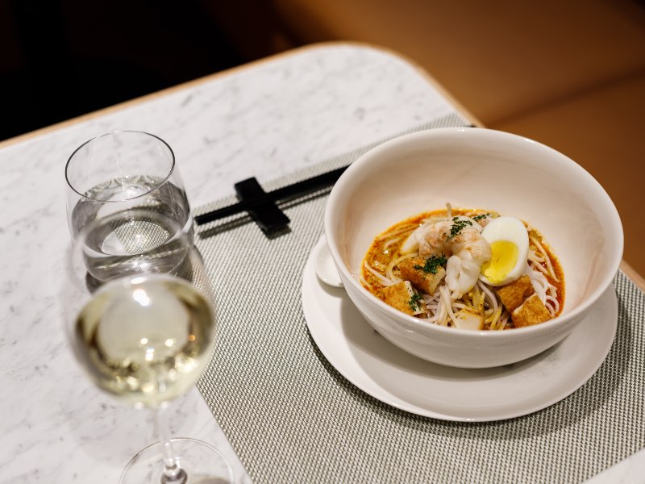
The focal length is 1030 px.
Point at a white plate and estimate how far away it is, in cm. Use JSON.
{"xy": [447, 381], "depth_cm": 68.8}
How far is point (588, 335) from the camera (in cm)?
70.6
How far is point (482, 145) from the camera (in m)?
0.774
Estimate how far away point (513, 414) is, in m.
0.664
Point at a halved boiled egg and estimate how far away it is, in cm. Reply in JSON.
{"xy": [505, 251], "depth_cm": 73.0}
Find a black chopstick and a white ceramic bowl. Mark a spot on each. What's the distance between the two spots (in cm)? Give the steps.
Black chopstick: at (274, 195), depth ≈ 83.1 cm
White ceramic bowl: at (487, 189), depth ≈ 79.7 cm
Gap across the image ≈ 16.6 cm
Depth gap = 83.1 - 79.7 = 3.4 cm
Distance = √(gap across the image² + depth gap²) = √(16.6² + 3.4²) = 16.9 cm
